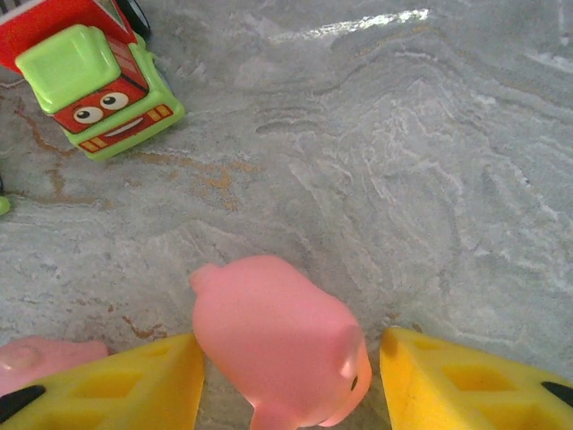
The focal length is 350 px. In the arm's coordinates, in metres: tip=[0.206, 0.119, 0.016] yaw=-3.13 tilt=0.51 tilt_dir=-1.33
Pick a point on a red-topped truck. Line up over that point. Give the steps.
Red-topped truck: pixel (94, 76)
Spot straight below the gripper: (291, 347)
Error right in the picture ≈ -0.038 m
Error up in the picture ≈ 0.065 m
Picture right, in the arm's axes = (cos(yaw), sin(yaw)) = (cos(-3.13), sin(-3.13)) = (-1.000, -0.012)
Picture up, in the arm's axes = (-sin(yaw), cos(yaw)) = (0.012, -1.000)
Move = error right · picture right + error up · picture up = -0.038 · (-1.000, -0.012) + 0.065 · (0.012, -1.000) = (0.039, -0.065) m
New position = tip + move = (0.206, 0.119) + (0.039, -0.065) = (0.245, 0.054) m
Distance to move = √(0.039² + (-0.065)²) = 0.076 m
Lined up to begin with (within 0.02 m)? 0.076 ≥ 0.02, so no
